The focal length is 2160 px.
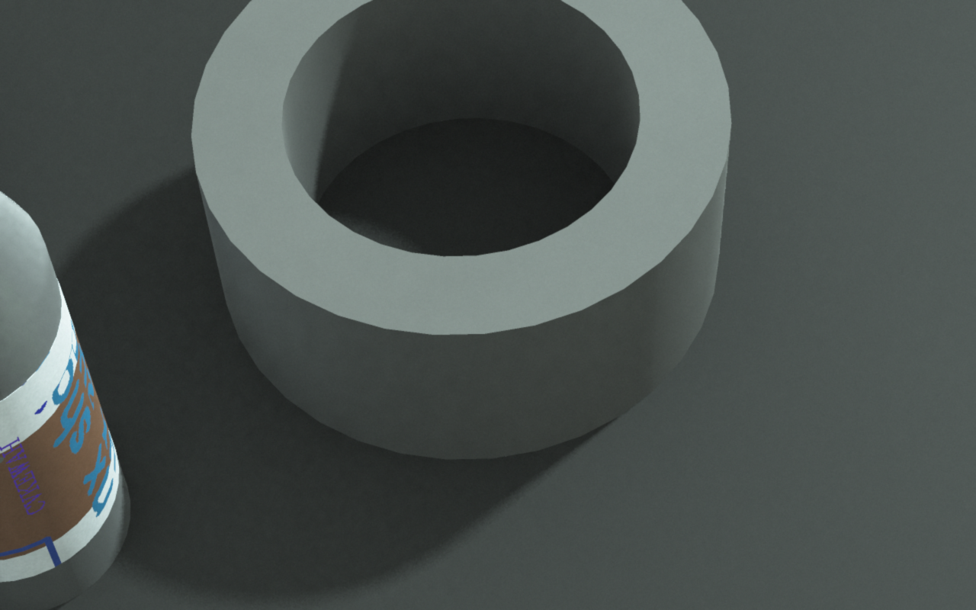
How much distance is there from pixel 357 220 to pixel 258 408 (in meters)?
0.06

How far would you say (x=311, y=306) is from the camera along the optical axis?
43.2 centimetres

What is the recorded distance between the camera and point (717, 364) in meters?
0.48

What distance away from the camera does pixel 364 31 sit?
1.584ft

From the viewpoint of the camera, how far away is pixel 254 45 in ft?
1.54

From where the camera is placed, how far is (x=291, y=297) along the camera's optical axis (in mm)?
434

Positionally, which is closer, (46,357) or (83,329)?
(46,357)

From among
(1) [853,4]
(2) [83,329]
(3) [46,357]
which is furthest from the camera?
(1) [853,4]

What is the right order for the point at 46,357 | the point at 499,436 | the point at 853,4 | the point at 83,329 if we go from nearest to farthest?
the point at 46,357
the point at 499,436
the point at 83,329
the point at 853,4

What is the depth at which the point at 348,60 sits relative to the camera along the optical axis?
0.49 m

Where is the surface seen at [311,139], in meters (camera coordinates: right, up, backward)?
(-0.040, 0.037, -0.489)

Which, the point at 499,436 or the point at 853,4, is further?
the point at 853,4

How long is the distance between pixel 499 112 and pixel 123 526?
137 mm

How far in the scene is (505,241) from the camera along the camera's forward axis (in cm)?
49.8

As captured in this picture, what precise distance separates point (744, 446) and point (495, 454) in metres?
0.05

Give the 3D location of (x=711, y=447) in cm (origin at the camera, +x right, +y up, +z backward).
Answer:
(4.8, -3.1, -46.4)

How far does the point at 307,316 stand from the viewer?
436 millimetres

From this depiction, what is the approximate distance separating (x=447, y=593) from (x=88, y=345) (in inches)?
4.06

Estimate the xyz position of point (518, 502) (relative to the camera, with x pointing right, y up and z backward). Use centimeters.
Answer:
(0.7, -4.2, -45.8)

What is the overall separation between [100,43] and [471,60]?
0.10 m

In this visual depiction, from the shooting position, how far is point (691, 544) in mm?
451

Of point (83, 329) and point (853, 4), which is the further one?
point (853, 4)

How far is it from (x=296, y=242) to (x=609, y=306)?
0.07 m
